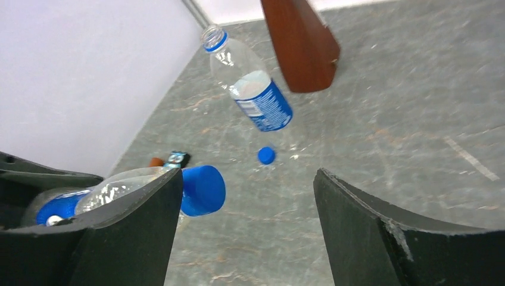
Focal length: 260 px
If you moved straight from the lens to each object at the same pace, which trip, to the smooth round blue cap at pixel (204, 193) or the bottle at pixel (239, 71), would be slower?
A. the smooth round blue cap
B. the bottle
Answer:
B. the bottle
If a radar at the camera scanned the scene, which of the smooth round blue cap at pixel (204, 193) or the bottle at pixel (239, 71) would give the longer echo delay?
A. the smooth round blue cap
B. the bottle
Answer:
B. the bottle
